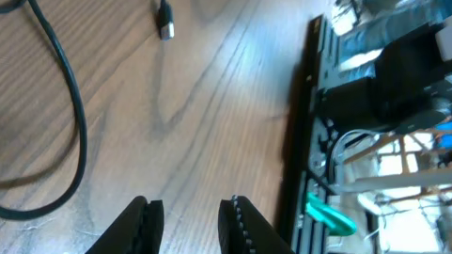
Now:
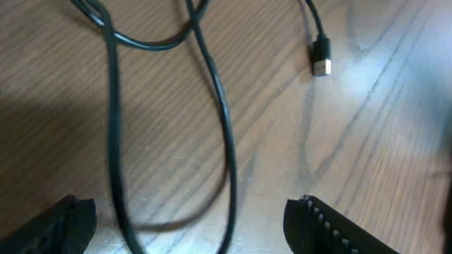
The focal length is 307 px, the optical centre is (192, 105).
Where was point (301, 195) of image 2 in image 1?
[155, 143]
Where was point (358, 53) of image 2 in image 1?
[203, 20]
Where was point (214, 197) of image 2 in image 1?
[66, 152]
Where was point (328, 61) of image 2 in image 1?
[171, 25]
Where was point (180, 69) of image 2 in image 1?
[18, 34]
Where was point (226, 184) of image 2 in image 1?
[77, 140]
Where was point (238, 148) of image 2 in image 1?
[88, 106]
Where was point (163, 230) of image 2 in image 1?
[11, 187]
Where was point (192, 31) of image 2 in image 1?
out of view
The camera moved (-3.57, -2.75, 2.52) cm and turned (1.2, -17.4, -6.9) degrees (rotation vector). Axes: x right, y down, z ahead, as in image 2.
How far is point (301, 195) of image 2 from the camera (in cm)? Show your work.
Same point in image 1: (155, 143)
Lens distortion: small
With the camera's turn undone = (155, 143) rotated by (-1.2, 17.4, 6.9) degrees = (244, 151)
Parallax in x = 244 - 301 = -57 px
Pixels from centre = 244 - 192 = 52 px
Depth = (focal length × move right - pixels from centre × move ahead) / parallax = (307 × (-3.57) - 52 × 2.52) / (-57) = (-1095.99 - 131.04) / (-57) = -1227.03 / (-57) = 21.5 cm
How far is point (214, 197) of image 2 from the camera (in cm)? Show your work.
Same point in image 1: (66, 152)
Lens distortion: small
With the camera's turn undone = (66, 152) rotated by (-1.2, 17.4, 6.9) degrees = (161, 146)
Parallax in x = 161 - 214 = -53 px
Pixels from centre = 161 - 192 = -31 px
Depth = (focal length × move right - pixels from centre × move ahead) / parallax = (307 × (-3.57) - (-31) × 2.52) / (-53) = (-1095.99 - (-78.12)) / (-53) = -1017.87 / (-53) = 19.2 cm
